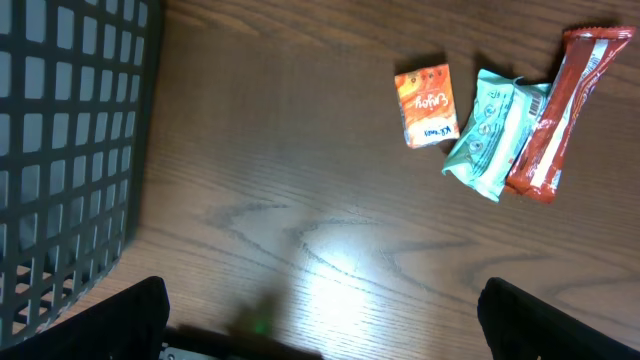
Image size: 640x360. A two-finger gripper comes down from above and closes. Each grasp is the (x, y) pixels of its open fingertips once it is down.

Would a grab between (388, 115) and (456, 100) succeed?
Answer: Yes

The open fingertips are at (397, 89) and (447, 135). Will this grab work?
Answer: No

